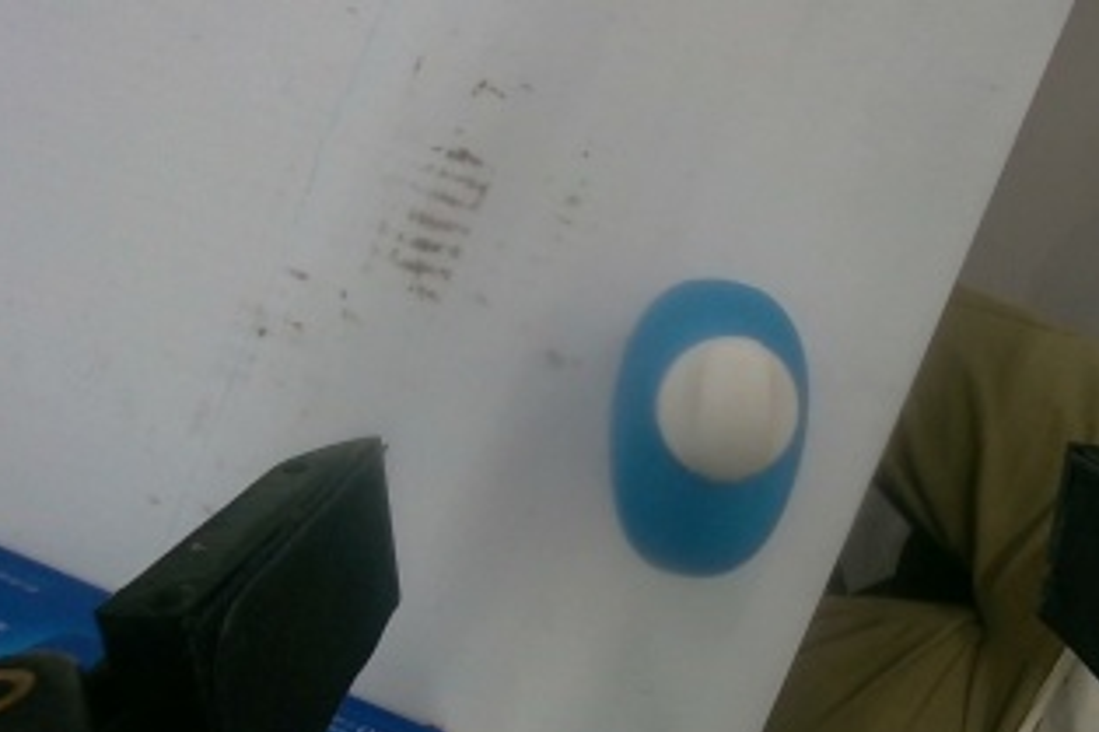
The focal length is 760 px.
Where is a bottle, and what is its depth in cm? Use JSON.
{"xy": [705, 460], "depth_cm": 17.4}
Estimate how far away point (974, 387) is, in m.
0.492
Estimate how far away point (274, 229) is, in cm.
35.3
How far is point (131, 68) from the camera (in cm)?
34.8
